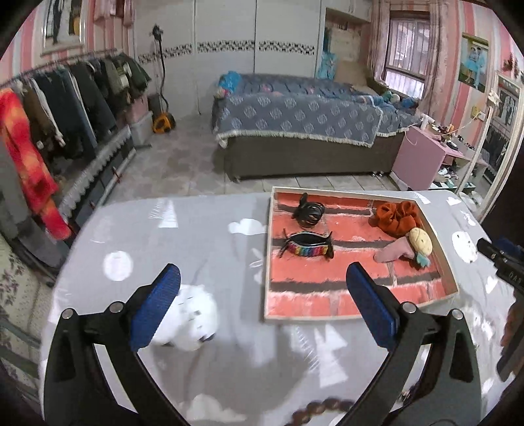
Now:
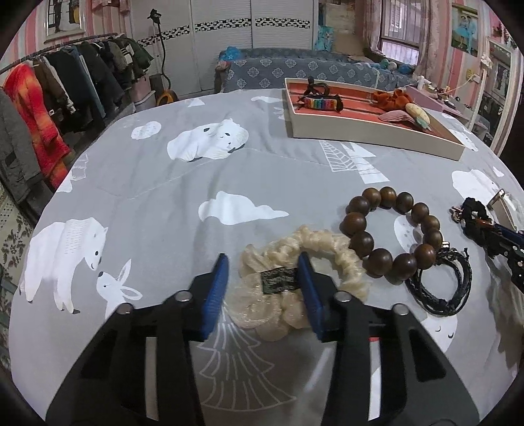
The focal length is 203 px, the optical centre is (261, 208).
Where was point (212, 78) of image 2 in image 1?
[210, 102]
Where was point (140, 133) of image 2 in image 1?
[112, 269]
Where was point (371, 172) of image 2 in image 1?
[333, 373]
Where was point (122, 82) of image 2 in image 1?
[116, 107]
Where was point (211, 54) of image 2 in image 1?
[211, 76]
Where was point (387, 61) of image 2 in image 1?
[390, 93]
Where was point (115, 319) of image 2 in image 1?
on the gripper
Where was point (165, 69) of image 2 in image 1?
[164, 90]
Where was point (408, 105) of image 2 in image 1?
[412, 232]
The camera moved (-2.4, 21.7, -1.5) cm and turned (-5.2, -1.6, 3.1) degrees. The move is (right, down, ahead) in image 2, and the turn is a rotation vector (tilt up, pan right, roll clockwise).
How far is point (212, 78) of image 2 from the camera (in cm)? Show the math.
Match in image 1: (210, 102)
Lens distortion: too large to triangulate
Estimated depth ≈ 278.0 cm
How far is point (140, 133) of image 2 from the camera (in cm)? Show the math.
Match in image 1: (112, 269)
Lens distortion: too large to triangulate
Estimated depth ≈ 28.6 cm
